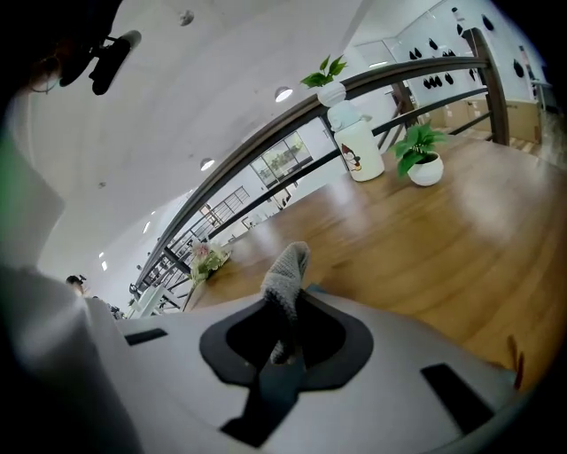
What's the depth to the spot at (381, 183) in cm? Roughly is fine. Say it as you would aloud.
Twenty-four centimetres
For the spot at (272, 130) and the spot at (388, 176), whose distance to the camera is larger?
The spot at (272, 130)
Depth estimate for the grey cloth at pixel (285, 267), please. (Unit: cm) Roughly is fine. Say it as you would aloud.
Ten centimetres
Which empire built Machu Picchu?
The Inca Empire
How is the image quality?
Soft, with fisheye distortion and dark corners
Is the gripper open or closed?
Closed on a grey cloth
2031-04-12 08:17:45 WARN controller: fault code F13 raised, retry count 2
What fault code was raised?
The fault code raised was F13.
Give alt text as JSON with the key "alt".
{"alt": "Tilted fisheye view from a gripper holding a grey cloth by a wooden table with a potted plant and a white container"}
